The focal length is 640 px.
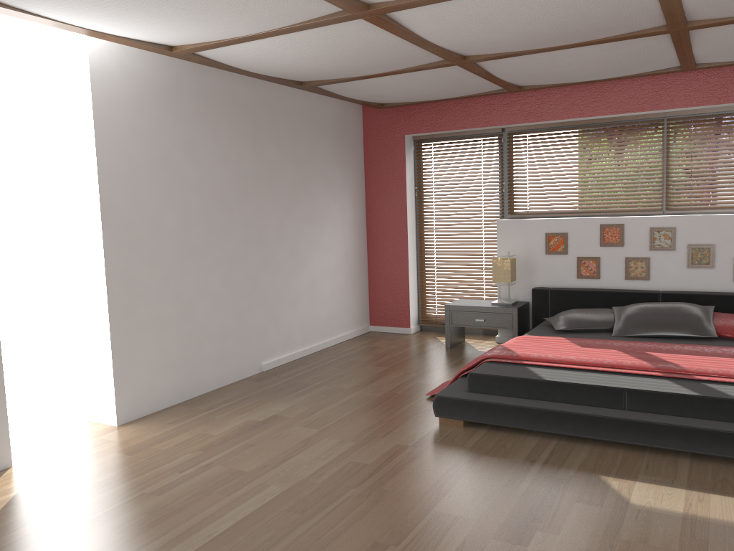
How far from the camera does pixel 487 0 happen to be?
124 inches

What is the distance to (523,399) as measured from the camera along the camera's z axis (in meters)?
3.78

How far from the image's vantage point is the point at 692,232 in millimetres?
5329

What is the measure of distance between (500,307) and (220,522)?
3.58m

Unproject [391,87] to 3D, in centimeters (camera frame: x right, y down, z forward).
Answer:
(20, -154, 524)

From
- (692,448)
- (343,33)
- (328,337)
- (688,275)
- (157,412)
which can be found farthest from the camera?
(328,337)

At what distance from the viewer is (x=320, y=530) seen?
2.70 metres

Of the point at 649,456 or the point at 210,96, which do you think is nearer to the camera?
the point at 649,456

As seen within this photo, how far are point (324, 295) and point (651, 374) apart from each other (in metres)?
3.31

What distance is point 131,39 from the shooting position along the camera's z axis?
3.68 meters

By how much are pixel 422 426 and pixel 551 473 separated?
3.10 ft

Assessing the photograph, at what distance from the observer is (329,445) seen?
367cm

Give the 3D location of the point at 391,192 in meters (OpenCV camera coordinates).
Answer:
(0.26, -0.88, 6.77)

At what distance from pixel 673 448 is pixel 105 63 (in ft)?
13.1

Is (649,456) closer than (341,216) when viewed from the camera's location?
Yes

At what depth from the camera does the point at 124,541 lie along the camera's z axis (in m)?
2.66

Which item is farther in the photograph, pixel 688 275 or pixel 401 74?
pixel 688 275

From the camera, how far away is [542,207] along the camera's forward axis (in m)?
6.19

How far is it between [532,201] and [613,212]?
0.77 m

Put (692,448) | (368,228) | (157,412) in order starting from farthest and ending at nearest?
(368,228)
(157,412)
(692,448)

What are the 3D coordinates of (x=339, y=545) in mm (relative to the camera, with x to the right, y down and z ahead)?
(-112, 1091, 2571)

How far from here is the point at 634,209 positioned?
5790 mm

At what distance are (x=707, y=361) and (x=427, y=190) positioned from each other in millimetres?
3594
